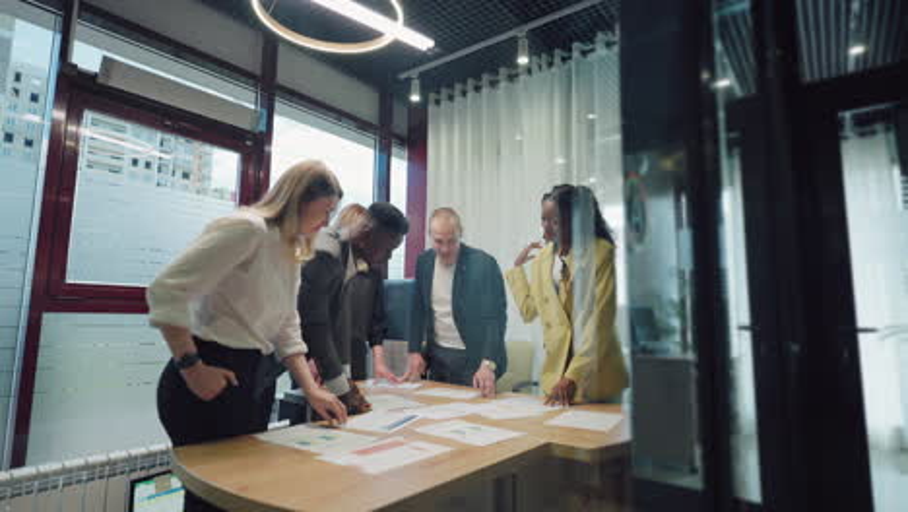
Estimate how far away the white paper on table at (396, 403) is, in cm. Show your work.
Opposite edges: (372, 407), (424, 404)
Physical span ≈ 17.8 cm
Span in the image = √((424 - 372)² + (407 - 404)²) = 52 px
Focal length ≈ 460 px
Distance = focal length × physical span / span in the image = 460 × 17.8 / 52 = 157.5 cm
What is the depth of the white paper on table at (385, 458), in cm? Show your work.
Opposite edges: (318, 457), (452, 449)
Physical span ≈ 28.2 cm
Span in the image = √((452 - 318)² + (457 - 449)²) = 134 px
Distance = focal length × physical span / span in the image = 460 × 28.2 / 134 = 96.8 cm
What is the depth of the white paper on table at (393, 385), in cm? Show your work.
Opposite edges: (364, 384), (422, 386)
Physical span ≈ 24.7 cm
Span in the image = √((422 - 364)² + (386 - 384)²) = 58 px
Distance = focal length × physical span / span in the image = 460 × 24.7 / 58 = 195.9 cm
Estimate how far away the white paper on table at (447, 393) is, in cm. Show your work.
Opposite edges: (416, 391), (479, 396)
Physical span ≈ 24.8 cm
Span in the image = √((479 - 416)² + (396 - 391)²) = 63 px
Distance = focal length × physical span / span in the image = 460 × 24.8 / 63 = 181.1 cm
